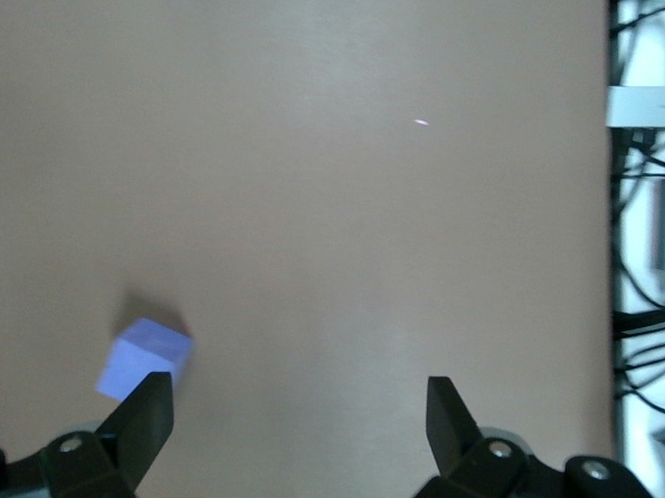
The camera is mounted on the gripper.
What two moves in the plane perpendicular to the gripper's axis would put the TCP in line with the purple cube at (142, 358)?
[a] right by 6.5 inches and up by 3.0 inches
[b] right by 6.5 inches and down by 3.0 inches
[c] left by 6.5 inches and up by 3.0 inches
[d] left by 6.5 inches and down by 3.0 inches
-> d
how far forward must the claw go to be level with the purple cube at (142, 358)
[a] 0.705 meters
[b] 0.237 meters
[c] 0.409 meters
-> b
